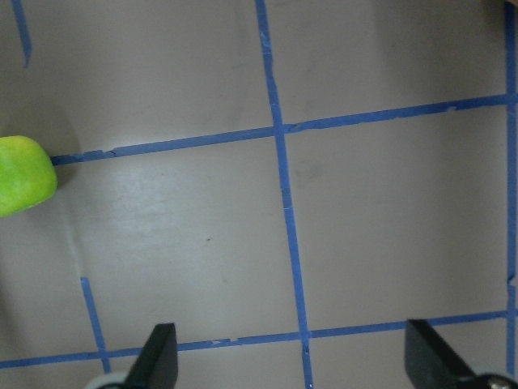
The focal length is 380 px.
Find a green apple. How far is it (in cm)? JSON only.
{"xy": [27, 173], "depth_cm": 35.4}
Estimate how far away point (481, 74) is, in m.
0.37
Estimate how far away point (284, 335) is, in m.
0.45
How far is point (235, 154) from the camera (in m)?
0.40
